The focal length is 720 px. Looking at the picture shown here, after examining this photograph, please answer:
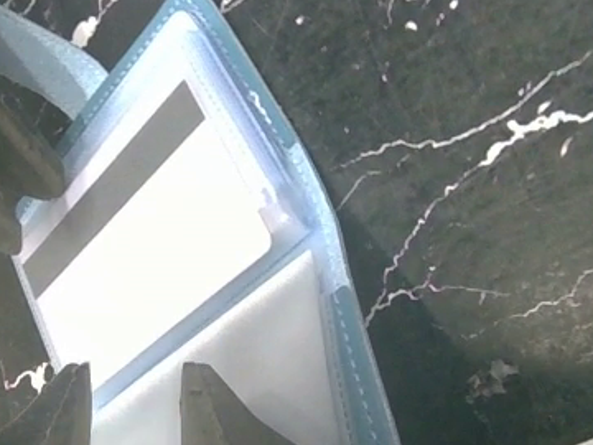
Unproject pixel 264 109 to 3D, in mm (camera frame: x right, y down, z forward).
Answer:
(-9, -27, 178)

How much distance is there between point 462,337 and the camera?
0.150 meters

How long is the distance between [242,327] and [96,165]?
0.221 feet

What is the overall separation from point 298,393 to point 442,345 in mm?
30

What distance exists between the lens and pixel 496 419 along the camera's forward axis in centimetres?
14.5

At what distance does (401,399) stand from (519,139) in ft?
0.187

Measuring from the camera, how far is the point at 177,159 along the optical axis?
177 mm

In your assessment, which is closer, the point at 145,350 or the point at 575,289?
the point at 575,289

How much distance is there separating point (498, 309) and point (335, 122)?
5.5 cm

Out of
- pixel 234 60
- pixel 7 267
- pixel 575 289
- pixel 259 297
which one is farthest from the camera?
pixel 7 267

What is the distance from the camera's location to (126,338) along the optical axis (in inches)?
7.29

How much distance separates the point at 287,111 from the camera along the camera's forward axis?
0.179 m

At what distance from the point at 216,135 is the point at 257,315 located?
0.144ft

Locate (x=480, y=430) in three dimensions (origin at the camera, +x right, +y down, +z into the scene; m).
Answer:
(0.035, 0.041, 0.147)

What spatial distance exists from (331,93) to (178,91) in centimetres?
3.8

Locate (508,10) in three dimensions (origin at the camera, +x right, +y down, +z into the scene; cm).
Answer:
(3.8, -4.0, 14.9)

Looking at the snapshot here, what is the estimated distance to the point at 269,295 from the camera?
160mm

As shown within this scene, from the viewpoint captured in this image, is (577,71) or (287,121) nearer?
(577,71)

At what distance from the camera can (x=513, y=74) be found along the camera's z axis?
148 mm

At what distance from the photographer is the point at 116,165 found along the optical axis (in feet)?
0.622

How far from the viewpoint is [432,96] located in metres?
0.157

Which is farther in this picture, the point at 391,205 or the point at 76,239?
the point at 76,239

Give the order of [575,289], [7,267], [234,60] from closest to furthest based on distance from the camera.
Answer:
[575,289] < [234,60] < [7,267]
